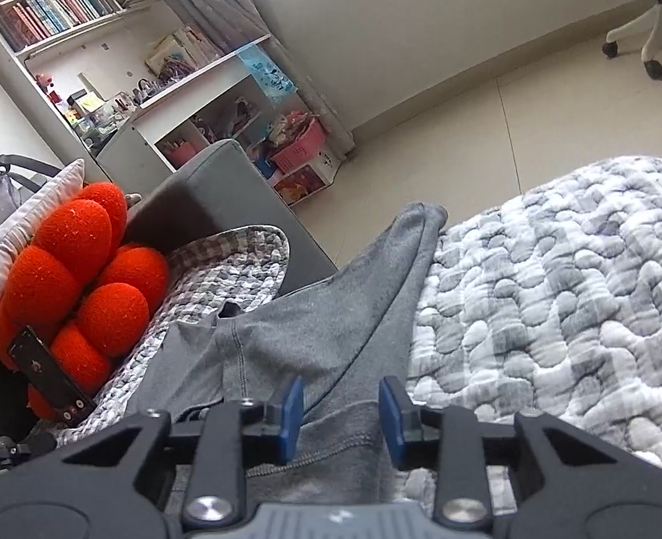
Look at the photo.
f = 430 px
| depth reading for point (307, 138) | 185 cm. |
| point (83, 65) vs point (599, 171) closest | Point (599, 171). |
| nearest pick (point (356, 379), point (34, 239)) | Point (356, 379). |
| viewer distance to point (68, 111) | 119 cm. |
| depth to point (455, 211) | 111 cm. |
